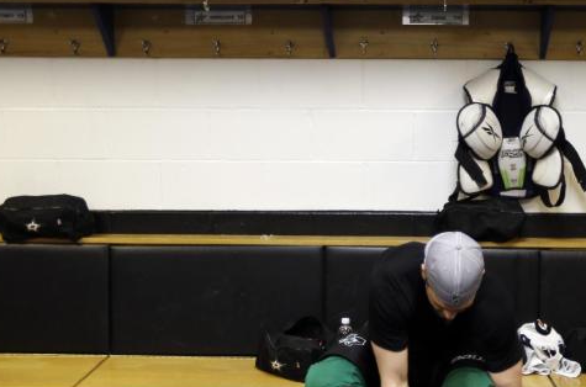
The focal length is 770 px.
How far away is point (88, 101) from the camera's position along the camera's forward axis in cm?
331

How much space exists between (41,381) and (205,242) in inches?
30.1

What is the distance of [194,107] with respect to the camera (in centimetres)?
327

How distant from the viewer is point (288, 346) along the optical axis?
2.64 m

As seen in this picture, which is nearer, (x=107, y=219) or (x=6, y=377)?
(x=6, y=377)

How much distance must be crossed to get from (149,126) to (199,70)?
306 mm

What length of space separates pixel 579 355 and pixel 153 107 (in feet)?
6.38

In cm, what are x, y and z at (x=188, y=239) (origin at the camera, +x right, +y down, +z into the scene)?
(-41, 19, 312)

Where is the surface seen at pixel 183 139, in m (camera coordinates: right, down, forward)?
(-0.44, -0.21, 3.28)

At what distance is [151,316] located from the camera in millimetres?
3008

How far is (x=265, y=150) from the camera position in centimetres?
324

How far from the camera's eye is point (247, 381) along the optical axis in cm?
263

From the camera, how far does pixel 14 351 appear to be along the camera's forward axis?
3.08 m

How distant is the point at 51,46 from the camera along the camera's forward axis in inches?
129

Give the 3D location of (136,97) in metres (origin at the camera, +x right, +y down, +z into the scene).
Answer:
(-0.62, -0.38, 3.29)

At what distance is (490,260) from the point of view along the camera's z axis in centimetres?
283

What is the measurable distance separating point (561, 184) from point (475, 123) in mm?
430

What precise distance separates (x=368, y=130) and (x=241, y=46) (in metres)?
0.60

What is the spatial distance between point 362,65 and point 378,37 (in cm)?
13
